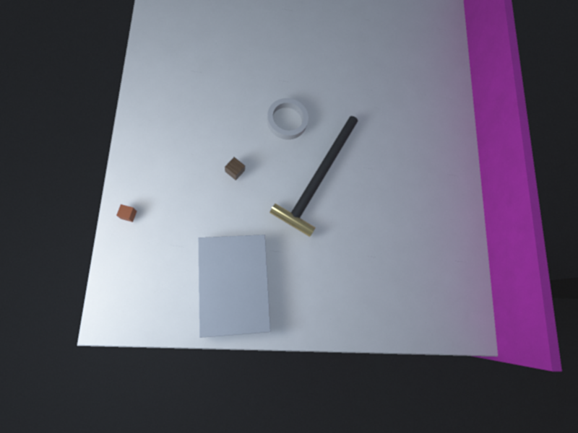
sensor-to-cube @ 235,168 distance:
873 millimetres
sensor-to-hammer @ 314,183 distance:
898 millimetres
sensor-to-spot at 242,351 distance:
1571 millimetres
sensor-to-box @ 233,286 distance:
806 millimetres
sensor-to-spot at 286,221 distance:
874 millimetres
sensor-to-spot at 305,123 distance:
935 millimetres
